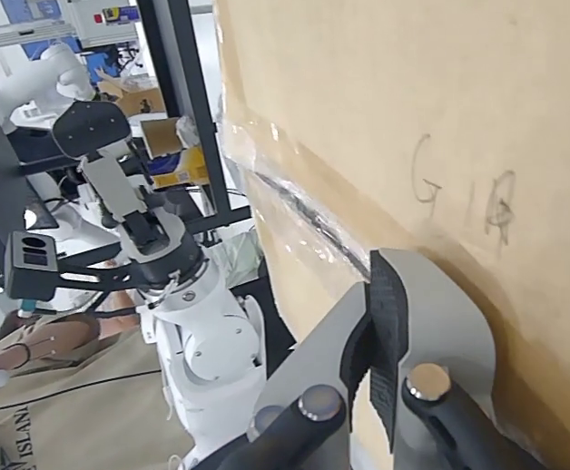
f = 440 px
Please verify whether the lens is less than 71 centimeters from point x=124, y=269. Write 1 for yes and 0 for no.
1

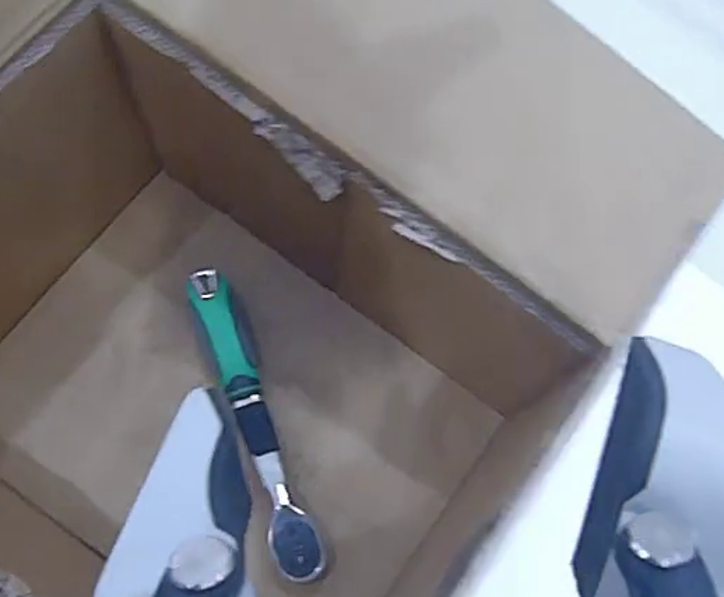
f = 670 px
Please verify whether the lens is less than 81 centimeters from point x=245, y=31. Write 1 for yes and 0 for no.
1

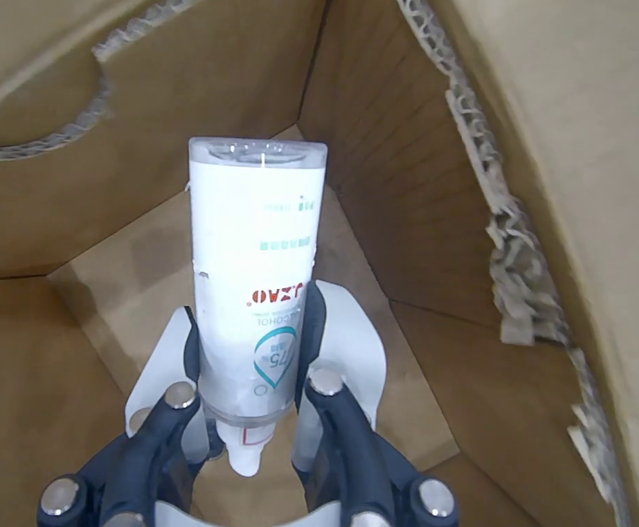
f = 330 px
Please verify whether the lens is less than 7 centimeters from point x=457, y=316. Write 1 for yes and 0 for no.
0

